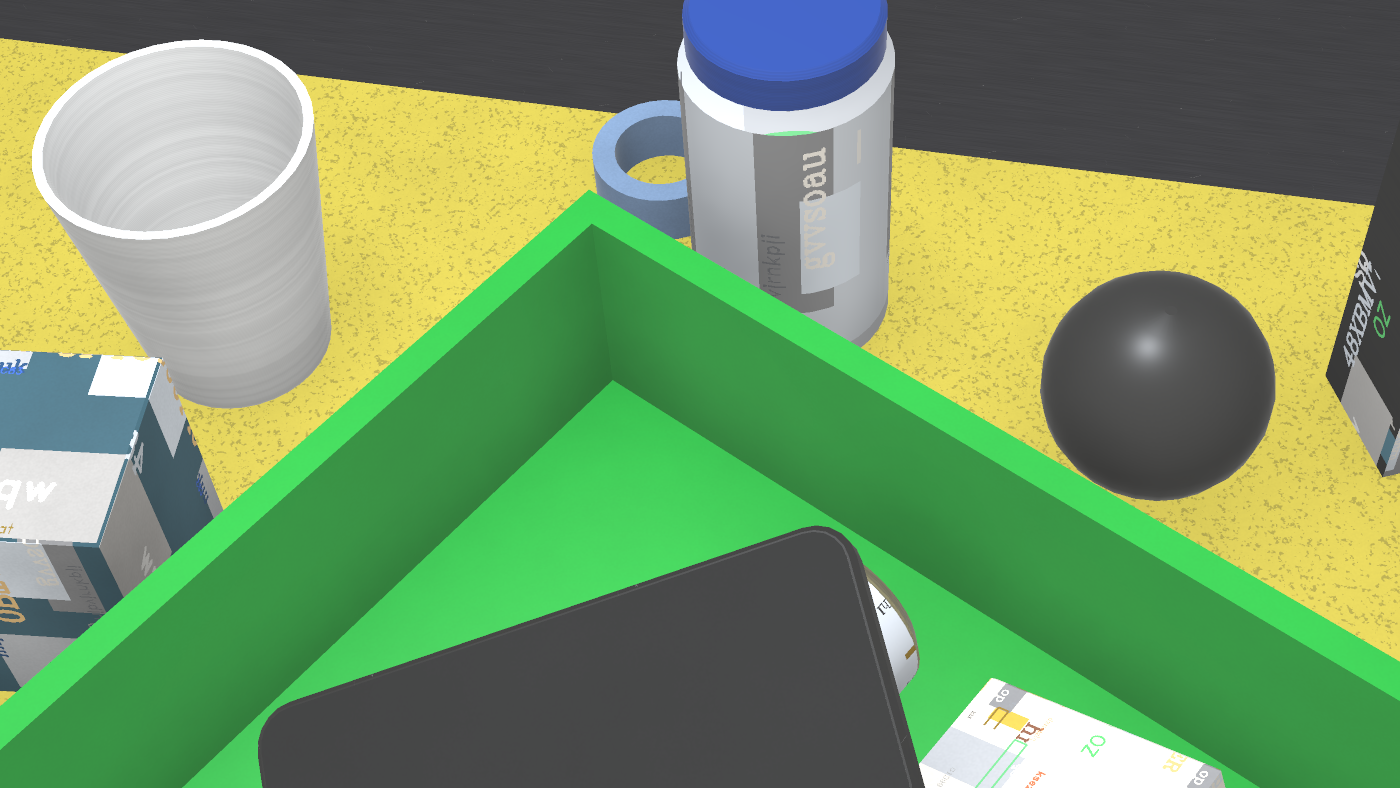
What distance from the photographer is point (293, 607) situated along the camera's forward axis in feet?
1.897

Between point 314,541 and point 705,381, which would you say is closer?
point 314,541

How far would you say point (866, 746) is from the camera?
46.1cm

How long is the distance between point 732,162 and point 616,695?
6.82 inches

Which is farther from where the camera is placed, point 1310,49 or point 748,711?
point 1310,49

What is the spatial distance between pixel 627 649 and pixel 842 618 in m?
0.052

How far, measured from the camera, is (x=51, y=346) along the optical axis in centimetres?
68.5

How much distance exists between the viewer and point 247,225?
59.4cm

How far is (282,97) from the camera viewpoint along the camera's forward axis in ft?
2.073

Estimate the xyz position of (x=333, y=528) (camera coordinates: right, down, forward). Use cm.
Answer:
(-10.0, 3.7, 57.5)

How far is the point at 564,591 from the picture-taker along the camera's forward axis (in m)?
0.612

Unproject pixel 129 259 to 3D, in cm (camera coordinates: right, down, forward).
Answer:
(-16.2, -3.8, 59.5)

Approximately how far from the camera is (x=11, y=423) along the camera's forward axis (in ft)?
1.845

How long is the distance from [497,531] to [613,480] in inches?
1.51

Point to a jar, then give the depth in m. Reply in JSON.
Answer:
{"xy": [792, 150], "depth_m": 0.579}

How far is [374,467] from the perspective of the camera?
22.67 inches

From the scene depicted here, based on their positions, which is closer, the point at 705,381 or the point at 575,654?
the point at 575,654

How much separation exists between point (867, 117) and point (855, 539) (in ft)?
0.409
